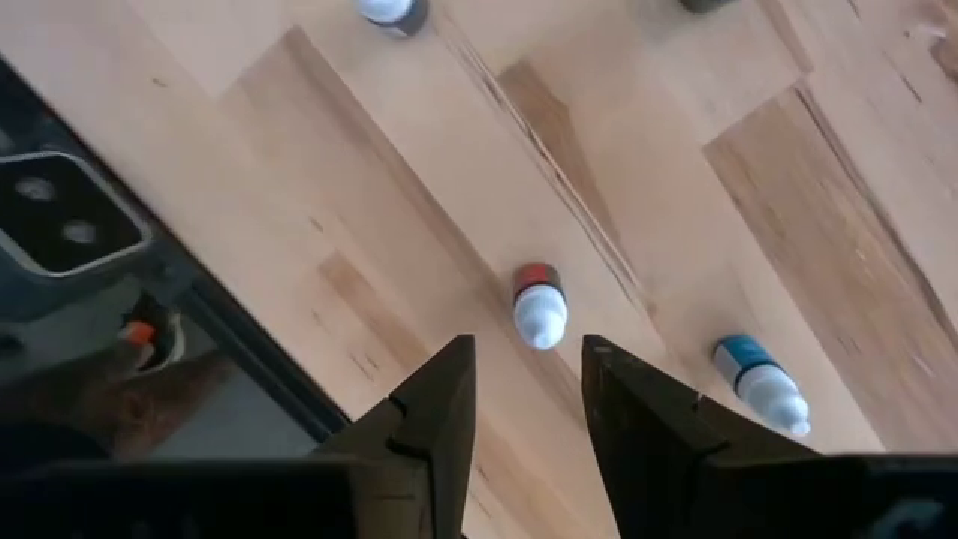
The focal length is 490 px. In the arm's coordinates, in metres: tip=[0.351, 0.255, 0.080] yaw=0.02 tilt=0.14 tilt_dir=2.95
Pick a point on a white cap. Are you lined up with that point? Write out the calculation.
White cap: pixel (541, 304)
Going straight down, the gripper lands at: (541, 250)
Error right in the picture ≈ 0.001 m
Error up in the picture ≈ -0.008 m
Picture right, in the arm's axes = (cos(yaw), sin(yaw)) = (cos(0.02), sin(0.02)) = (1.000, 0.020)
Picture up, in the arm's axes = (-sin(yaw), cos(yaw)) = (-0.020, 1.000)
Move = error right × picture right + error up × picture up = 0.001 × (1.000, 0.020) + (-0.008) × (-0.020, 1.000) = (0.001, -0.008) m
New position = tip + move = (0.351, 0.255) + (0.001, -0.008) = (0.352, 0.247) m
Length of the move = √(0.001² + (-0.008)²) = 0.008 m
Lined up (within 0.02 m)? 0.008 < 0.02, so yes
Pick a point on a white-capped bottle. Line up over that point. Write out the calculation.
White-capped bottle: pixel (764, 384)
Going straight down, the gripper lands at: (541, 250)
Error right in the picture ≈ 0.079 m
Error up in the picture ≈ -0.039 m
Picture right, in the arm's axes = (cos(yaw), sin(yaw)) = (cos(0.02), sin(0.02)) = (1.000, 0.020)
Picture up, in the arm's axes = (-sin(yaw), cos(yaw)) = (-0.020, 1.000)
Move = error right × picture right + error up × picture up = 0.079 × (1.000, 0.020) + (-0.039) × (-0.020, 1.000) = (0.080, -0.037) m
New position = tip + move = (0.351, 0.255) + (0.080, -0.037) = (0.431, 0.218) m
Length of the move = √(0.080² + (-0.037)²) = 0.088 m
Lined up to begin with (within 0.02 m)? 0.088 ≥ 0.02, so no
